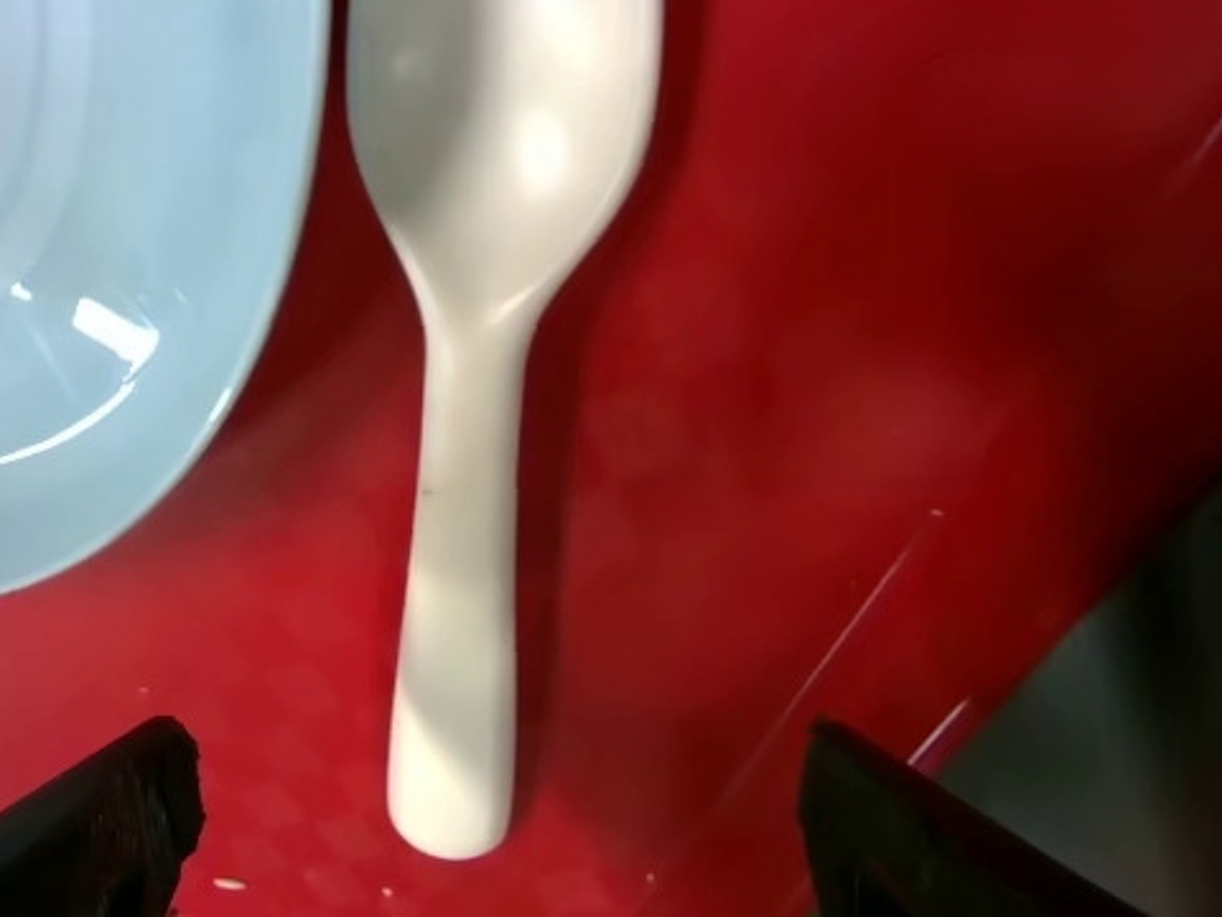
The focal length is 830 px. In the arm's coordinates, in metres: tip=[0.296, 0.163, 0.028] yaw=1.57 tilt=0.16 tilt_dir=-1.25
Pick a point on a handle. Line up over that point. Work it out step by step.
Handle: pixel (459, 612)
Going straight down, the gripper lands at: (533, 571)
Offset right in the image ~ -0.010 m
Offset up in the image ~ -0.002 m
Image right, in the arm's axes = (cos(yaw), sin(yaw)) = (cos(1.57), sin(1.57)) = (0.001, 1.000)
Image up, in the arm's axes = (-sin(yaw), cos(yaw)) = (-1.000, 0.001)
Move = offset right * image right + offset up * image up = -0.010 * (0.001, 1.000) + (-0.002) * (-1.000, 0.001) = (0.002, -0.010) m
New position = tip + move = (0.296, 0.163) + (0.002, -0.010) = (0.298, 0.153) m
Length of the move = sqrt(0.002**2 + (-0.010)**2) = 0.010 m
Lined up before the move (within 0.02 m)? 0.010 < 0.02, so yes
